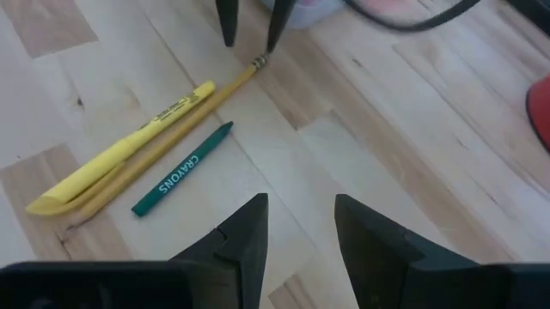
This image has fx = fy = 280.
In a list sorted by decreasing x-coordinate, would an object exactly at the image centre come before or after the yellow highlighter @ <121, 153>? before
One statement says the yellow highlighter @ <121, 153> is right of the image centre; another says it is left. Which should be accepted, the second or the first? the second
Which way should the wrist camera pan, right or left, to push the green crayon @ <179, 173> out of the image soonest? right
